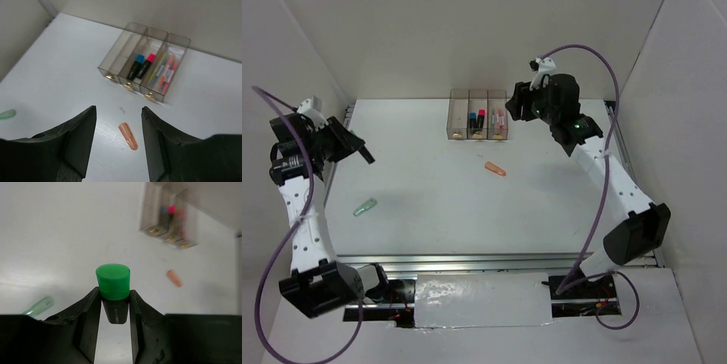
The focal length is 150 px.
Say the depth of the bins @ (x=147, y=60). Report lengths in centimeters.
53.1 cm
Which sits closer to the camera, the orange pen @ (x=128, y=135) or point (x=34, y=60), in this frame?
the orange pen @ (x=128, y=135)
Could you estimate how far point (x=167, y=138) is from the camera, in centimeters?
7.1 cm
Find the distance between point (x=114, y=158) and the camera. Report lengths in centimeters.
44.0 cm
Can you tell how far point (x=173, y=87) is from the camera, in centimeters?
49.7 cm
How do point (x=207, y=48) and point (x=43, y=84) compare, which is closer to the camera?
point (x=207, y=48)
